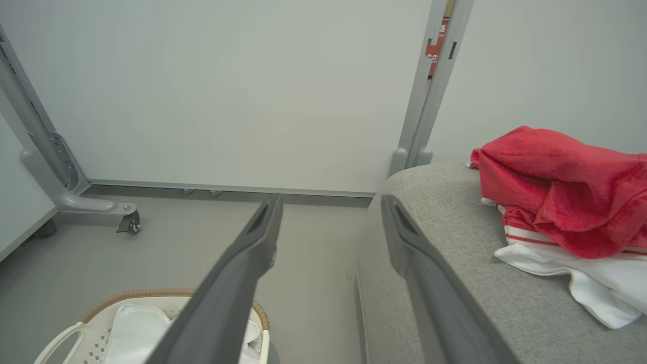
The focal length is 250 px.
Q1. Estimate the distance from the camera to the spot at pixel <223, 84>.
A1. 59.3 cm

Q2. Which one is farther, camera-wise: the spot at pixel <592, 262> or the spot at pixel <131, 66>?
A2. the spot at pixel <131, 66>

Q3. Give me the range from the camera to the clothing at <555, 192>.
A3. 21.7 cm

